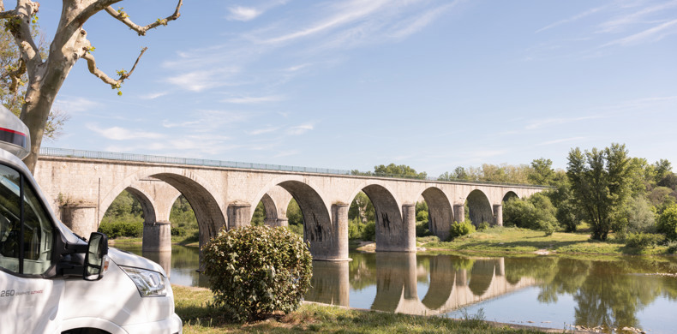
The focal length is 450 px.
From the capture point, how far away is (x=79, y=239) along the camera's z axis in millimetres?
3615

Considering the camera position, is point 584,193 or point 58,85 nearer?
point 58,85

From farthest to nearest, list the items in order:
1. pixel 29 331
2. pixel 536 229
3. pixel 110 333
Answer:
pixel 536 229
pixel 110 333
pixel 29 331

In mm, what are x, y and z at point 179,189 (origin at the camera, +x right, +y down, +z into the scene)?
(-9369, 1338, 26812)

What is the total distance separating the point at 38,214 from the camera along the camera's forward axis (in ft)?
9.79

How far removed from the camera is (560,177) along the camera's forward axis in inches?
2825

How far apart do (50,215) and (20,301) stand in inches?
23.4

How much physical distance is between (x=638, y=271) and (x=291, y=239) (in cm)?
2284

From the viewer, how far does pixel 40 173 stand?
18.5m

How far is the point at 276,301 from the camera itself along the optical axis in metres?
7.79

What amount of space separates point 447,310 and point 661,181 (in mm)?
79920

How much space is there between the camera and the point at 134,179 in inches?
872

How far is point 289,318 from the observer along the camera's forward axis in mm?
8008

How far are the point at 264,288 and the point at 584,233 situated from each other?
148ft

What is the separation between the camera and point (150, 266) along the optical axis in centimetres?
387

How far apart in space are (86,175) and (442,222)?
33846 millimetres

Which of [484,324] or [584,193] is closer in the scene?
[484,324]

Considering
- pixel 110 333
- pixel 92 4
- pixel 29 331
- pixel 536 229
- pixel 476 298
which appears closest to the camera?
pixel 29 331

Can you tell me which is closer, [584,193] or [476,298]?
[476,298]

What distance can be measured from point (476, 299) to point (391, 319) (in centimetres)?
1026

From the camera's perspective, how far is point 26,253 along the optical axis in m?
2.87

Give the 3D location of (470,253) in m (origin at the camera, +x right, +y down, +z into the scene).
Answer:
(10.50, 6.90, 36.09)

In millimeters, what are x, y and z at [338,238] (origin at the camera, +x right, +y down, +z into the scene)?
(-30, 4994, 31750)
